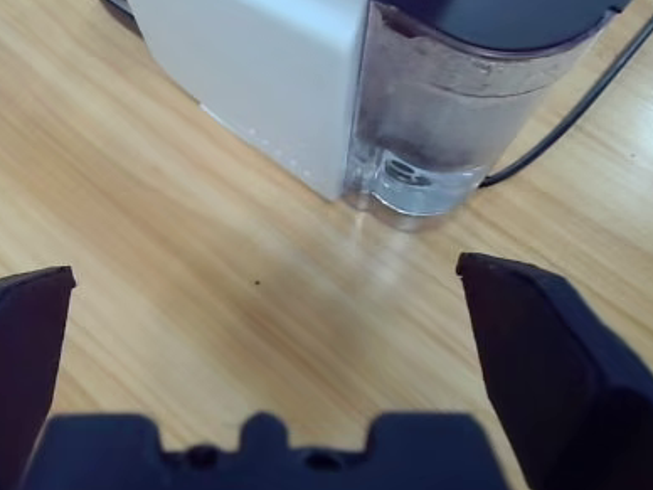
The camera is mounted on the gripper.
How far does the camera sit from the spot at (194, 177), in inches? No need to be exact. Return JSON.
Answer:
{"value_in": 14}
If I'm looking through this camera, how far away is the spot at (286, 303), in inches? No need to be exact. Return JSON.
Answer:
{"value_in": 13}
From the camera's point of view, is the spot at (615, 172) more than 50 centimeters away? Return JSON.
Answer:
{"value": false}
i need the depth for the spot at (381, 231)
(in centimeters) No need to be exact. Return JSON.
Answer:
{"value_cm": 34}
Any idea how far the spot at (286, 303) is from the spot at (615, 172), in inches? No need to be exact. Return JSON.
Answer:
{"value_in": 9}
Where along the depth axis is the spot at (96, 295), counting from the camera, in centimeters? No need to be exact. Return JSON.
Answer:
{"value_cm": 32}
